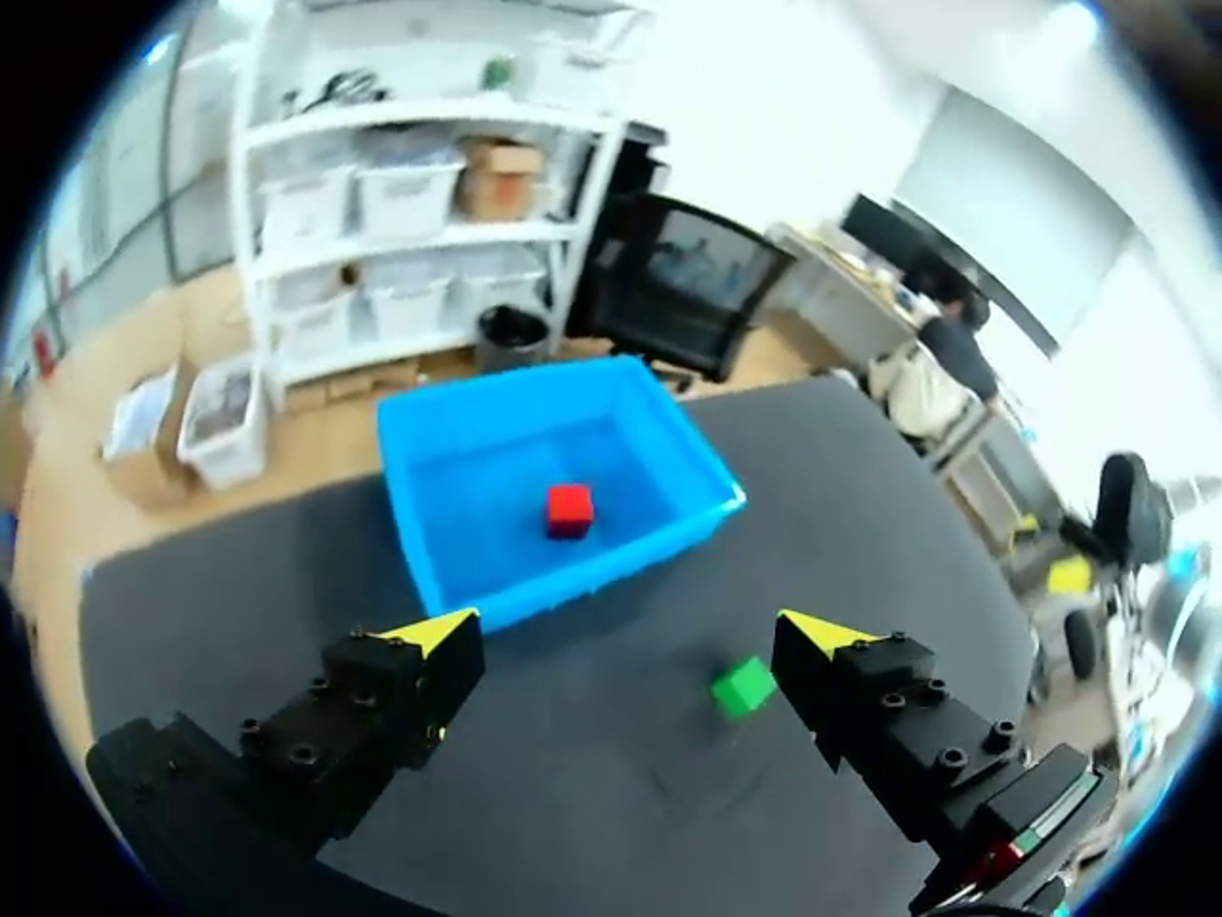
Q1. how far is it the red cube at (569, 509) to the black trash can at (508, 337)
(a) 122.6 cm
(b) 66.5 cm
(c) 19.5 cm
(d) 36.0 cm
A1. a

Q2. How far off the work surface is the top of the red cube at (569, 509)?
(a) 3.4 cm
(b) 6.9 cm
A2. a

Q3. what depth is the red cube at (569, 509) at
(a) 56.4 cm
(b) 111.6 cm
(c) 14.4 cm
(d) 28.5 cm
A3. d

